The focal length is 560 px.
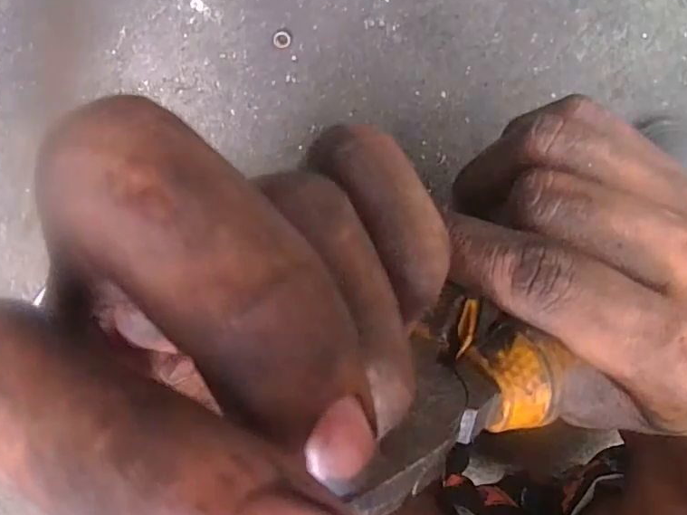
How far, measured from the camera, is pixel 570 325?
0.367 ft

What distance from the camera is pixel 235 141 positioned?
40.8 centimetres

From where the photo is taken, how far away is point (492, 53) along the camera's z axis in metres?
0.36

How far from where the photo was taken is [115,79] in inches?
14.96
